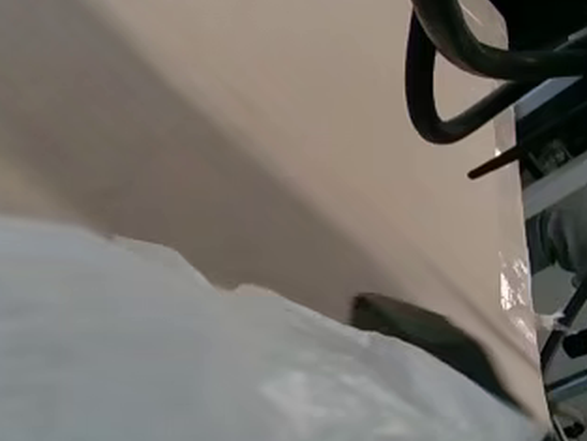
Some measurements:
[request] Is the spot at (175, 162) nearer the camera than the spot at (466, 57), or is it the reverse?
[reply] spot at (466, 57)
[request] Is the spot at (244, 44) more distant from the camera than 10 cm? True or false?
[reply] true
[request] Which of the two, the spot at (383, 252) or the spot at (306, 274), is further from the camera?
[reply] spot at (383, 252)
